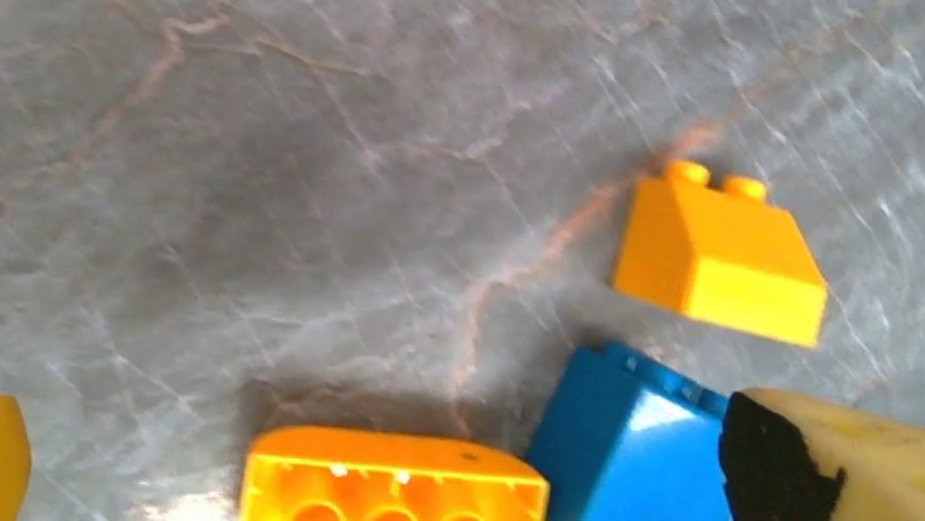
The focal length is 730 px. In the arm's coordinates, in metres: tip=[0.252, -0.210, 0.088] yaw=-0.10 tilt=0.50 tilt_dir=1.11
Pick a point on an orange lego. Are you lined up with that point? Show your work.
Orange lego: pixel (352, 514)
Spot straight below the gripper: (308, 317)
Offset right in the image: about 0.007 m
Offset up in the image: about -0.039 m
Image right, in the arm's axes = (cos(yaw), sin(yaw)) = (cos(-0.10), sin(-0.10)) = (0.995, -0.100)
Image up, in the arm's axes = (-sin(yaw), cos(yaw)) = (0.100, 0.995)
Move = offset right * image right + offset up * image up = 0.007 * (0.995, -0.100) + (-0.039) * (0.100, 0.995) = (0.003, -0.040) m
Target = tip + move = (0.252, -0.210) + (0.003, -0.040) = (0.255, -0.250) m
Length of the move = sqrt(0.003^2 + (-0.040)^2) = 0.040 m
Lined up (within 0.02 m)? 0.040 >= 0.02, so no
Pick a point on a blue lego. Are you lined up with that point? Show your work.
Blue lego: pixel (626, 440)
Spot straight below the gripper: (308, 317)
Offset right in the image: about 0.062 m
Offset up in the image: about -0.023 m
Image right, in the arm's axes = (cos(yaw), sin(yaw)) = (cos(-0.10), sin(-0.10)) = (0.995, -0.100)
Image up, in the arm's axes = (-sin(yaw), cos(yaw)) = (0.100, 0.995)
Move = offset right * image right + offset up * image up = 0.062 * (0.995, -0.100) + (-0.023) * (0.100, 0.995) = (0.059, -0.029) m
Target = tip + move = (0.252, -0.210) + (0.059, -0.029) = (0.311, -0.239) m
Length of the move = sqrt(0.059^2 + (-0.029)^2) = 0.066 m
Lined up (within 0.02 m)? 0.066 >= 0.02, so no
